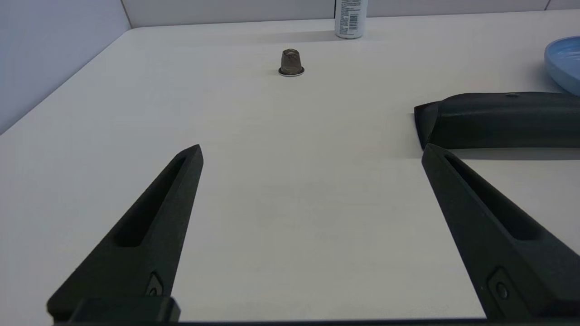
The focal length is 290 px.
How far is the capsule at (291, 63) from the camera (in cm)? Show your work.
True span ≈ 3.5 cm
Endpoints: (291, 48), (291, 76)
Span in pixels = 76 − 48 = 28 px
Depth = focal length × true span / span in pixels = 290 × 3.5 / 28 = 36.2 cm
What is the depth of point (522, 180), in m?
0.237
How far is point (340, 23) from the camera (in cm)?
47.4
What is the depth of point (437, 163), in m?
0.108
